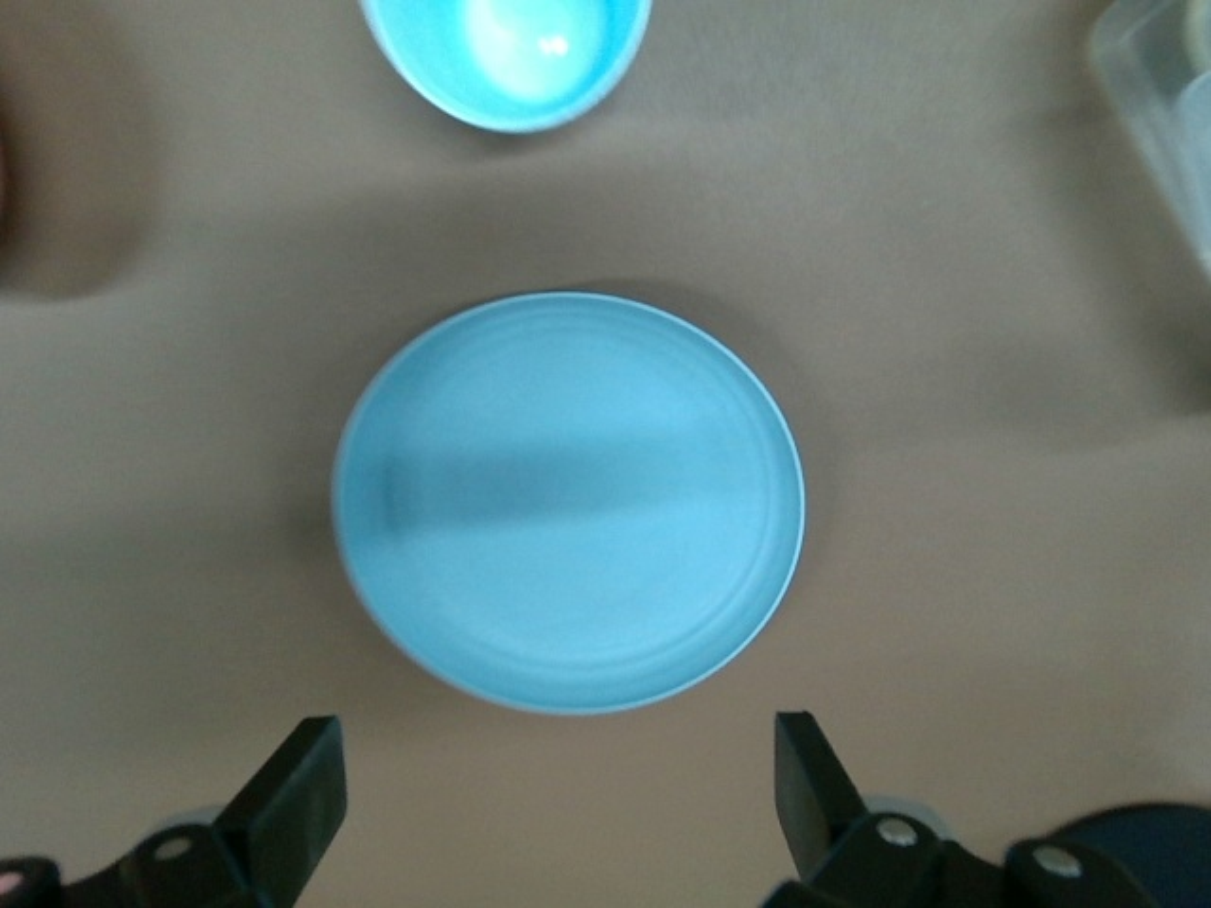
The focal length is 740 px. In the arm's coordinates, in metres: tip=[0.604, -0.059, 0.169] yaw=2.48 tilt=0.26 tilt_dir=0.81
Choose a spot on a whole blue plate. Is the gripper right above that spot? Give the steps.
Whole blue plate: pixel (566, 498)
Spot straight below the gripper: (591, 451)
Offset right in the picture ≈ -0.011 m
Offset up in the picture ≈ -0.023 m
Picture right, in the arm's axes = (cos(yaw), sin(yaw)) = (cos(2.48), sin(2.48)) = (-0.789, 0.614)
Picture up, in the arm's axes = (-sin(yaw), cos(yaw)) = (-0.614, -0.789)
Move = offset right · picture right + offset up · picture up = -0.011 · (-0.789, 0.614) + (-0.023) · (-0.614, -0.789) = (0.023, 0.011) m
New position = tip + move = (0.604, -0.059) + (0.023, 0.011) = (0.627, -0.048) m
Length of the move = √(0.023² + 0.011²) = 0.025 m
Lined up (within 0.02 m)? 0.025 ≥ 0.02, so no
